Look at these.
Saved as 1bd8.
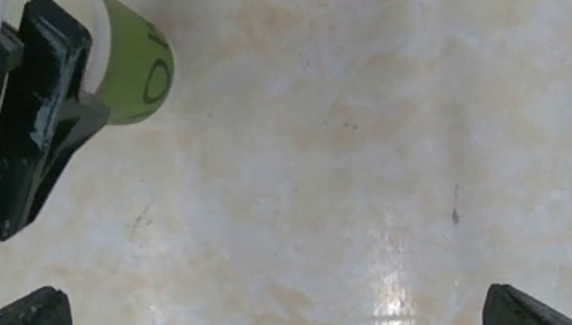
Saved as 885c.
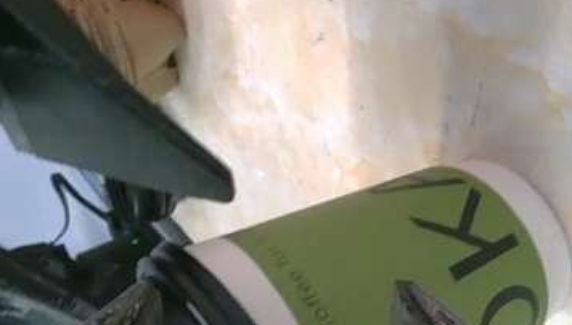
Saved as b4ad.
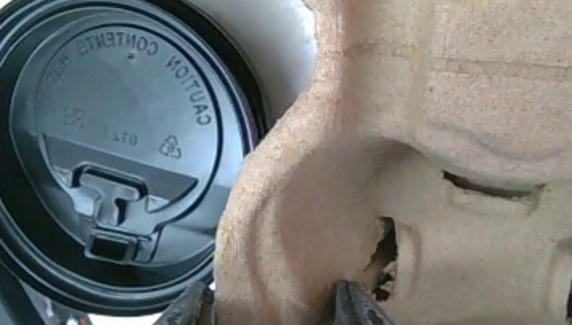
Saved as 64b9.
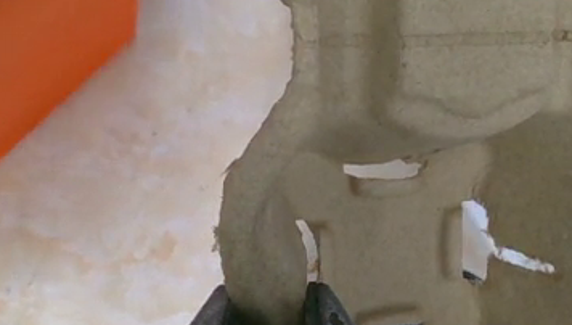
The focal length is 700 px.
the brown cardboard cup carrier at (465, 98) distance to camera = 132 millimetres.
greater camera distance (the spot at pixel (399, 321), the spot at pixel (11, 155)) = The spot at pixel (11, 155).
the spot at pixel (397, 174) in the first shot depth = 389 millimetres.
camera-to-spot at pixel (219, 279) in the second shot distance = 169 millimetres.
